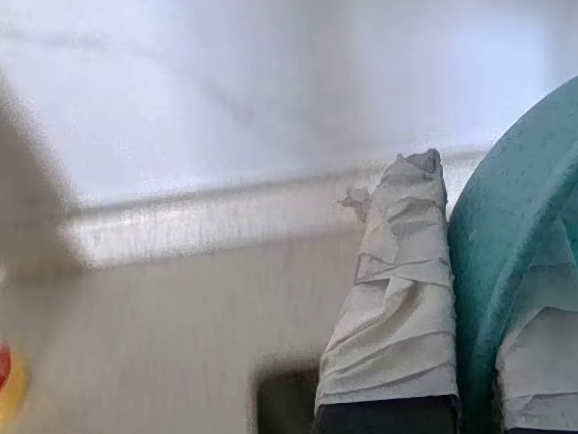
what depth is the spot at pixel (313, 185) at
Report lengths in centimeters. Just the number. 41.8
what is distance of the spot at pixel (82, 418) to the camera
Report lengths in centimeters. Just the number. 37.7
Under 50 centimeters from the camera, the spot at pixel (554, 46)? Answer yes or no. Yes
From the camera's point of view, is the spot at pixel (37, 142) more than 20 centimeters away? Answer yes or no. Yes
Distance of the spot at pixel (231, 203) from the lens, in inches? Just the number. 16.7
